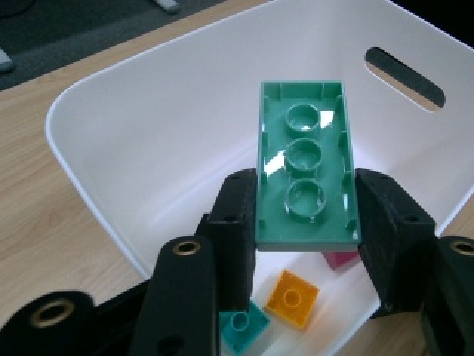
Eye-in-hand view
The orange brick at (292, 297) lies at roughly 25 cm from the camera.
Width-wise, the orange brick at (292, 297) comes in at 3 cm.
